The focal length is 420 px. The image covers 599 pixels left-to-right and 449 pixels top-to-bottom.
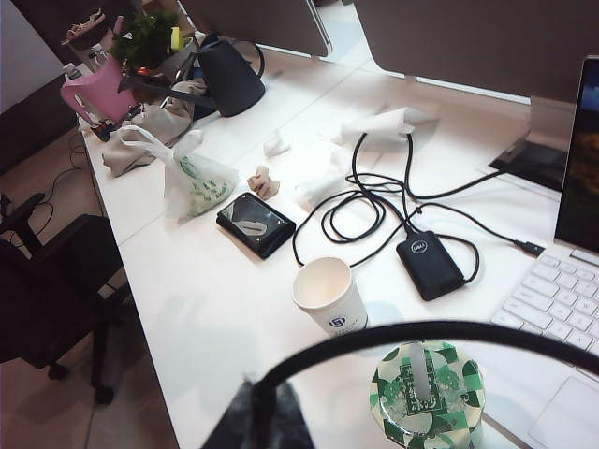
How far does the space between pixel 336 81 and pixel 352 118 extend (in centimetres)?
21.6

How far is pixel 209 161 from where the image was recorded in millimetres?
895

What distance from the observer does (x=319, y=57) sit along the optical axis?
124.5cm

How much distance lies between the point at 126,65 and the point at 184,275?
950 millimetres

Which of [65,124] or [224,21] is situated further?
[65,124]

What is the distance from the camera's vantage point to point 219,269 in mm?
740

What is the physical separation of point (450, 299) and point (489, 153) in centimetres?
27.1

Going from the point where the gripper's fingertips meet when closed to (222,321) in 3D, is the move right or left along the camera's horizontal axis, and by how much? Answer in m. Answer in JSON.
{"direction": "left", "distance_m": 0.117}

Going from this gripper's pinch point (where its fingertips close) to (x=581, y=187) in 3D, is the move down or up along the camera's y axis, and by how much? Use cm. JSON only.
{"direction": "up", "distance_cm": 7.5}

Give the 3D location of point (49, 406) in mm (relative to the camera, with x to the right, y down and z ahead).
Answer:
(-1111, 797, 1851)

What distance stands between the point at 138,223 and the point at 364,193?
22.46 inches

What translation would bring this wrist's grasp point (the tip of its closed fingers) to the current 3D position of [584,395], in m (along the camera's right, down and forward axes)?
(0.256, 0.115, 0.280)

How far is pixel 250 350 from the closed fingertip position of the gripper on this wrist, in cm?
51.2

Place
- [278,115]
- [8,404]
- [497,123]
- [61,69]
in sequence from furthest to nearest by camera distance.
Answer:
[61,69] > [8,404] > [278,115] > [497,123]

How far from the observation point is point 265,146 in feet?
3.139

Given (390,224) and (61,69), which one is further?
(61,69)

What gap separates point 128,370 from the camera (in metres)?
1.801

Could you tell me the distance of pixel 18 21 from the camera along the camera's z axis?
334.2cm

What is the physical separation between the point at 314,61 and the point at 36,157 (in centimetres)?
432.8

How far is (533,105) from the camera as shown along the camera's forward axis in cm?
62.0

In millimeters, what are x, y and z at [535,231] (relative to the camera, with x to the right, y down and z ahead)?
(283, 10, 524)

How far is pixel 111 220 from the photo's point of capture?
3.522 feet

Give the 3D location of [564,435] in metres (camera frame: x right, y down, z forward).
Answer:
(0.221, 0.181, 0.362)

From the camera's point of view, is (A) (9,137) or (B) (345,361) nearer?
(B) (345,361)

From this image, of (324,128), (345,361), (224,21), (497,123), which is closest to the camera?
(345,361)

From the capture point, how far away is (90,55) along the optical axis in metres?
1.776

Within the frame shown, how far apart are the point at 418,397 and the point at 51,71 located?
13.725ft
